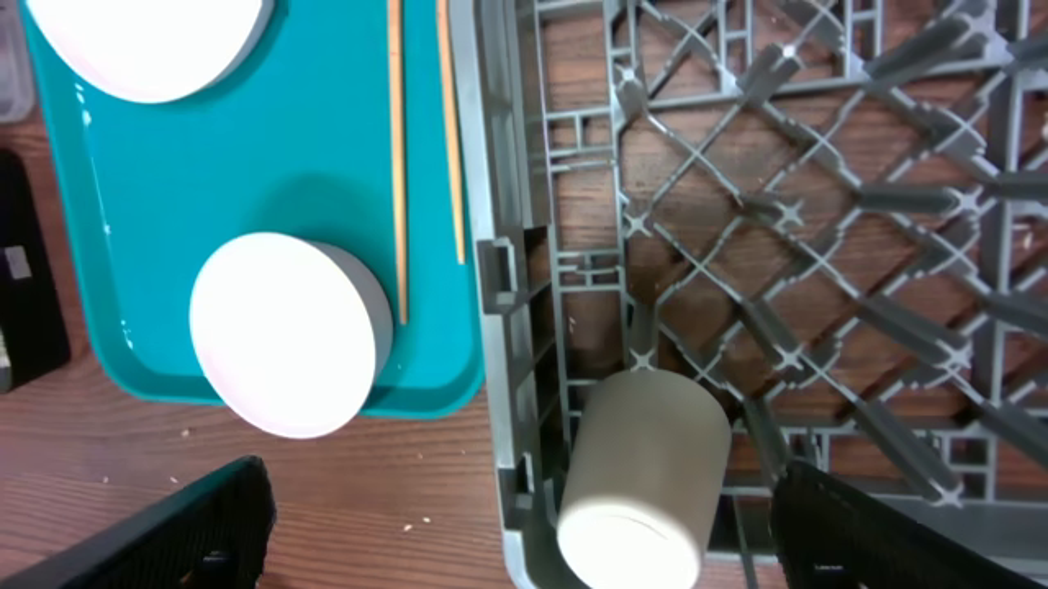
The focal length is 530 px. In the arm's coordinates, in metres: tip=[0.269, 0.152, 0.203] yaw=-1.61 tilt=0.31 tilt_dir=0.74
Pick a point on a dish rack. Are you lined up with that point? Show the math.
Dish rack: at (839, 193)
Spot straight below the gripper: (603, 284)
Error right in the picture ≈ 0.110 m
Error up in the picture ≈ 0.047 m
Picture right, in the arm's axes = (cos(yaw), sin(yaw)) = (cos(-1.61), sin(-1.61)) = (-0.039, -0.999)
Picture up, in the arm's axes = (-sin(yaw), cos(yaw)) = (0.999, -0.039)
Move = error right · picture right + error up · picture up = 0.110 · (-0.039, -0.999) + 0.047 · (0.999, -0.039) = (0.043, -0.112) m
Goal = tip + move = (0.269, 0.152) + (0.043, -0.112) = (0.312, 0.040) m
Distance to move = √(0.043² + (-0.112)²) = 0.120 m
Lined up (within 0.02 m)? 0.120 ≥ 0.02, so no
